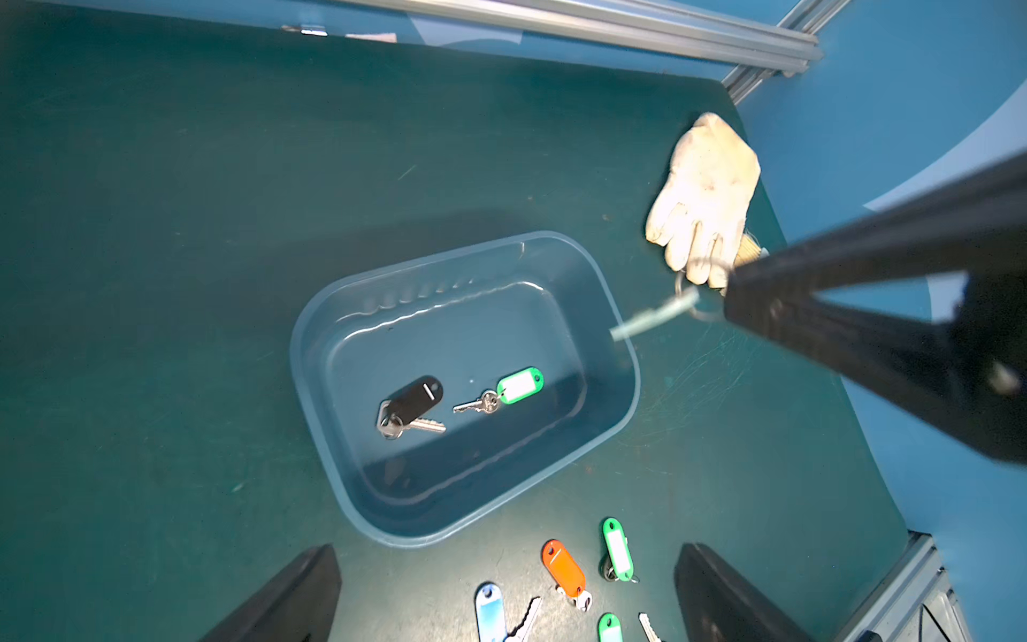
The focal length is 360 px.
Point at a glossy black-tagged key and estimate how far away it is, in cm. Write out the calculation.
Location: (415, 399)
Edge pixels: (385, 420), (440, 383)
Span in pixels = √((440 - 385)² + (420 - 383)²) = 66 px
Real span ≈ 4.9 cm
Depth = focal length · real span / span in pixels = 360 · 4.9 / 66 = 26.7 cm
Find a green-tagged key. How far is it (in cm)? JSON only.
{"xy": [522, 384], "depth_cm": 32.0}
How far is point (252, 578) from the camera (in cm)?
22.7
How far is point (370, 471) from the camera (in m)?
0.26
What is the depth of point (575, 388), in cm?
34.5
